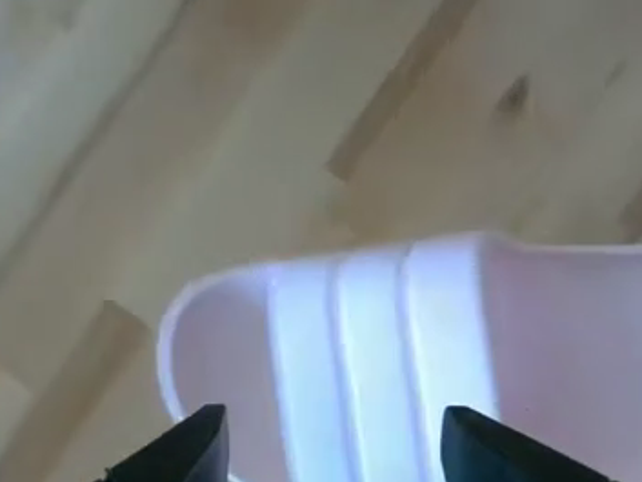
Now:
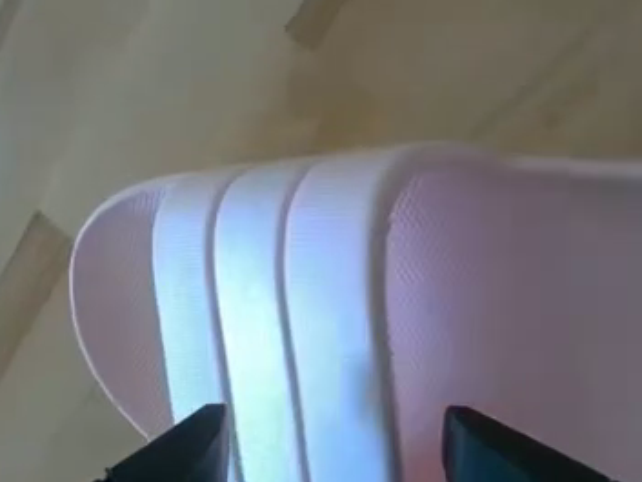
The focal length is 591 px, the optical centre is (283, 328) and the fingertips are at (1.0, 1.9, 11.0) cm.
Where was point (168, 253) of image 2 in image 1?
[292, 314]
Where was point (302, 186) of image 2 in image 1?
[411, 258]
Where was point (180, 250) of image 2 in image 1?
[305, 310]
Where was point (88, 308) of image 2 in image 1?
[183, 370]
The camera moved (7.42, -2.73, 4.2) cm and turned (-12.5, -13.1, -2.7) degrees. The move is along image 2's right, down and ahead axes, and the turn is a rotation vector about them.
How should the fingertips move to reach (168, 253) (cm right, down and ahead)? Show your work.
Match in image 1: (292, 314)
Lens distortion: small
Without the rotation = (292, 314) rotated by (12.5, 13.1, 2.7) degrees = (437, 183)
Shift in x = 437 − 168 = 269 px
Pixels from centre = 437 − 283 = 154 px
Depth = (focal length × move right − pixels from centre × move ahead) ÷ shift = (591 × 7.42 − 154 × 4.2) ÷ 269 = (4385.22 − 646.8) ÷ 269 = 3738.42 ÷ 269 = 13.9 cm
Right of the camera = (x − centre x) × depth ÷ focal length = (168 − 283) × 13.9 ÷ 591 = -2.7 cm
Down from the camera = (y − centre y) × depth ÷ focal length = (253 − 328) × 13.9 ÷ 591 = -1.8 cm
Offset = (right, down, depth) − fingertips = (-2.7, -1.8, 13.9) − (1.0, 1.9, 11.0) = (-3.7, -3.7, 2.9) cm
Would closing now pinch that exact spot? no
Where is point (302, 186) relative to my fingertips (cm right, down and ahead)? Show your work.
Match in image 1: (411, 258)
Lens distortion: small
Without the rotation = (411, 258) rotated by (12.5, 13.1, 2.7) degrees = (582, 120)
Shift in x = 582 − 302 = 280 px
Pixels from centre = 582 − 283 = 299 px
Depth = (focal length × move right − pixels from centre × move ahead) ÷ shift = (591 × 7.42 − 299 × 4.2) ÷ 280 = (4385.22 − 1255.8) ÷ 280 = 3129.42 ÷ 280 = 11.2 cm
Right of the camera = (x − centre x) × depth ÷ focal length = (302 − 283) × 11.2 ÷ 591 = 0.4 cm
Down from the camera = (y − centre y) × depth ÷ focal length = (186 − 328) × 11.2 ÷ 591 = -2.7 cm
Offset = (right, down, depth) − fingertips = (0.4, -2.7, 11.2) − (1.0, 1.9, 11.0) = (-0.6, -4.6, 0.2) cm
Would closing now pinch that exact spot? no
